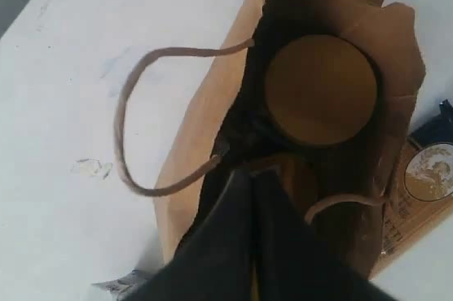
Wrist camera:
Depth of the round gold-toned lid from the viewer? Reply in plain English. Roughly 0.329 m.
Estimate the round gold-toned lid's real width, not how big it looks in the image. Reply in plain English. About 0.090 m, judging by the image.
